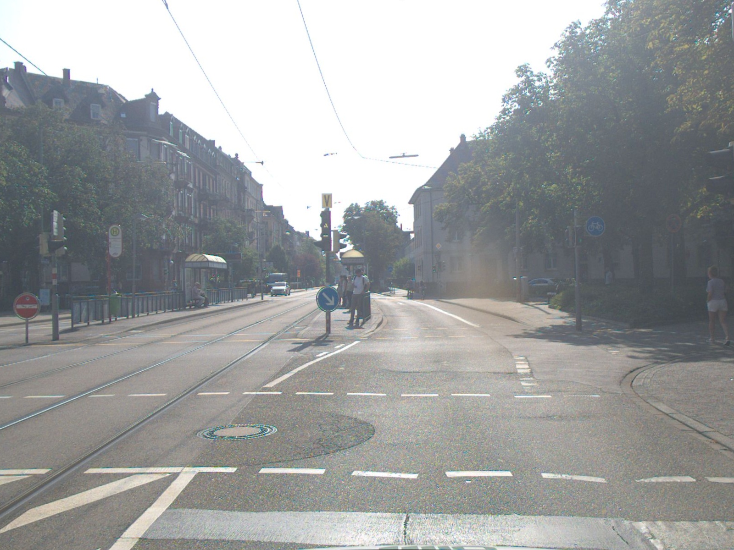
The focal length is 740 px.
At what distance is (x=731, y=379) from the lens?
1049 cm

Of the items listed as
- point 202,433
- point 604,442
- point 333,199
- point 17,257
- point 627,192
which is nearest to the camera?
point 604,442

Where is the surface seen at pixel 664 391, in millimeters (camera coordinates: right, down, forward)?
(4012, 1504, 9838)

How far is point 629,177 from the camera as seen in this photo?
95.8 ft

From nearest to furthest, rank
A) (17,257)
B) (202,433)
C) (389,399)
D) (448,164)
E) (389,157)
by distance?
(202,433), (389,399), (389,157), (17,257), (448,164)

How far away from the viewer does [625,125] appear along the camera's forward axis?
26.6 m

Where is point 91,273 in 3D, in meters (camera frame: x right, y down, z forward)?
(-20.85, -0.09, 57.03)

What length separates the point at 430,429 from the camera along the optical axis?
24.5ft

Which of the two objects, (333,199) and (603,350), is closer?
(603,350)

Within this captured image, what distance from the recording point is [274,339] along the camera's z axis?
19405 millimetres

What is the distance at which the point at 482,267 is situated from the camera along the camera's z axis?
244 feet

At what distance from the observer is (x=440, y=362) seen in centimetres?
1363

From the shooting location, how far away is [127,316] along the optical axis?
3017 cm

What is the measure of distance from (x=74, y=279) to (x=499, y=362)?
62.8 meters

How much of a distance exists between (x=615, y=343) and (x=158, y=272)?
207 feet

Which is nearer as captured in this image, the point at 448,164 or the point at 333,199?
the point at 333,199

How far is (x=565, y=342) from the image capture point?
1721 cm

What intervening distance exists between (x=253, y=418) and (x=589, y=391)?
15.3 ft

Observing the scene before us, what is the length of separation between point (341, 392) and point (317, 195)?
38.1 ft

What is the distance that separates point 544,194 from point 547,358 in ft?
55.4

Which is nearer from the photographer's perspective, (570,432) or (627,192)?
(570,432)

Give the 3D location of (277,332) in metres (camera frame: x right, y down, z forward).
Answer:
(-2.65, 1.64, 22.22)

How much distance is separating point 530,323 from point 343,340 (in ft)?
31.5
